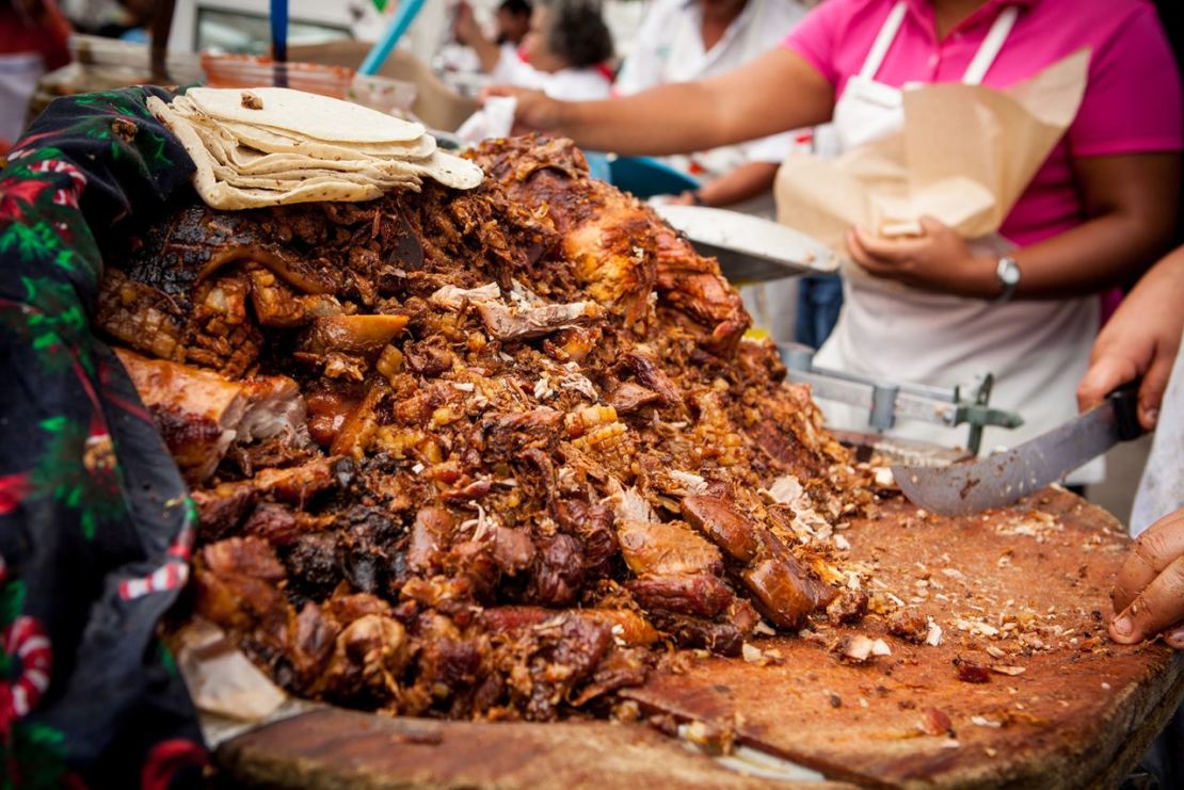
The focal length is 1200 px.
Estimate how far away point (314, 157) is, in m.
0.881
